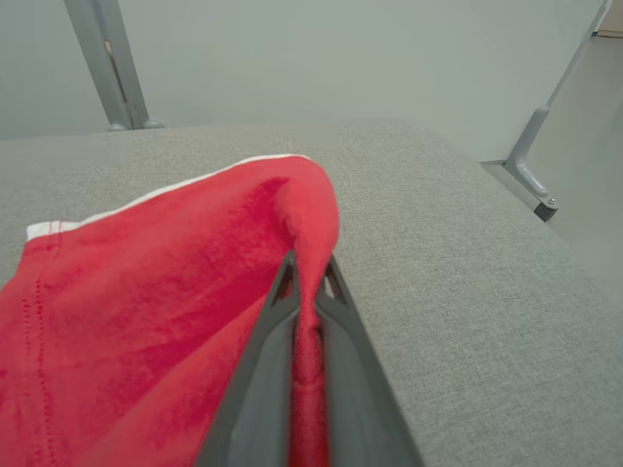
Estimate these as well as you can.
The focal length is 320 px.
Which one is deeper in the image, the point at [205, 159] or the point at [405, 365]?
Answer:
The point at [205, 159].
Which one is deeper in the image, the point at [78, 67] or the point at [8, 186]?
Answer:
The point at [78, 67].
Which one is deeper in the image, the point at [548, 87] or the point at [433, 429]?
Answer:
The point at [548, 87].
